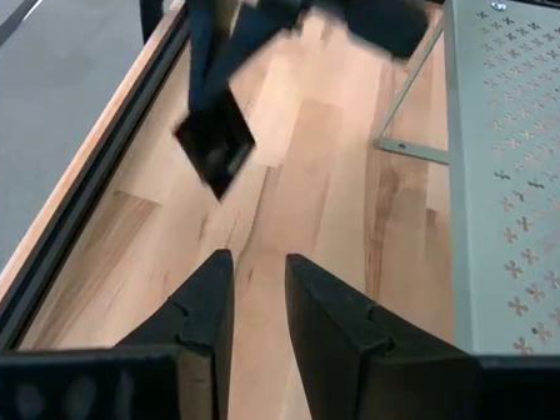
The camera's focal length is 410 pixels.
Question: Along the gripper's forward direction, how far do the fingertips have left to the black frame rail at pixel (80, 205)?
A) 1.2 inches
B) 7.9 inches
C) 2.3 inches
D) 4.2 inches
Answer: B

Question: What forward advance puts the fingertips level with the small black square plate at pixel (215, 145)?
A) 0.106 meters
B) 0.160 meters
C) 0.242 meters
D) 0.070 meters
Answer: B

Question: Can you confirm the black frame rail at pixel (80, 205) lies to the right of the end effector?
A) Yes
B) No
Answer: B

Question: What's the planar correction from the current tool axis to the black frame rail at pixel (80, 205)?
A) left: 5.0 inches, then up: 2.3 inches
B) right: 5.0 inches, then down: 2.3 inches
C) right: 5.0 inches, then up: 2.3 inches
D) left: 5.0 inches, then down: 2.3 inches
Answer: D

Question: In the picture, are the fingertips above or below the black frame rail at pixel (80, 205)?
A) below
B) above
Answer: A

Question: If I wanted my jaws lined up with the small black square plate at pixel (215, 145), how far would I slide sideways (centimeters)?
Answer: Left: 1.8 centimeters

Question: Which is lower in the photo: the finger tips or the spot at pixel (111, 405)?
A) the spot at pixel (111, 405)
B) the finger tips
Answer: A

